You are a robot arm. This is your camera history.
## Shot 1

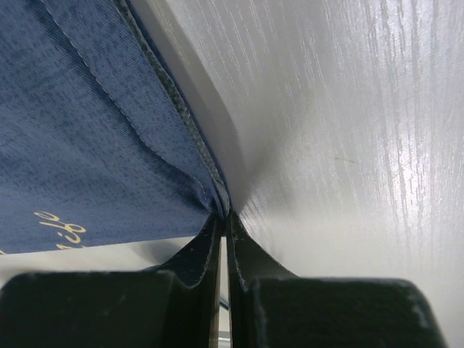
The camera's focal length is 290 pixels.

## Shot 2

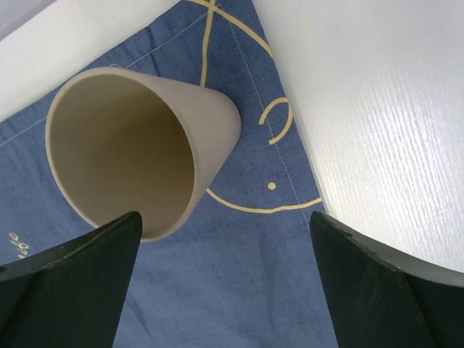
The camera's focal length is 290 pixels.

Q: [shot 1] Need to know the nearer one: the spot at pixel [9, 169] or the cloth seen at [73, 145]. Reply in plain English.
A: Pretty sure it's the cloth seen at [73, 145].
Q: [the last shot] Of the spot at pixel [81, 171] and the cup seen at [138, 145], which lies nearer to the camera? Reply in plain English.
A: The spot at pixel [81, 171] is closer.
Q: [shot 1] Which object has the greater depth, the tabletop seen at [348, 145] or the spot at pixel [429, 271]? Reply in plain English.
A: I'd go with the spot at pixel [429, 271].
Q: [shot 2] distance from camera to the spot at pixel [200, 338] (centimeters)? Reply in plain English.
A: I'd say 33.3 cm.
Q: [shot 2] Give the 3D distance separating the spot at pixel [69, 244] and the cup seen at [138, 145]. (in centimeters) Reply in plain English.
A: Just about 10.7 cm.
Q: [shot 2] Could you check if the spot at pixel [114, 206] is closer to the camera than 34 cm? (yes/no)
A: Yes.
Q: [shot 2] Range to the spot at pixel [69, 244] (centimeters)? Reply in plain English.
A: I'd estimate 9.8 cm.
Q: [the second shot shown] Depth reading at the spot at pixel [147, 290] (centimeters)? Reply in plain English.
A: Estimated at 33.1 cm.
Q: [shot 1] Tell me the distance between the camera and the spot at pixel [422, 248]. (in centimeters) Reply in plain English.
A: The camera is 14.1 cm from the spot at pixel [422, 248].
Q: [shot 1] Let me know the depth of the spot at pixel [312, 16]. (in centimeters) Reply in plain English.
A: Somewhere near 7.1 cm.
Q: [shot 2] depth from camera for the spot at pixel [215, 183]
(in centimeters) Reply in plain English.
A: Approximately 26.5 cm.
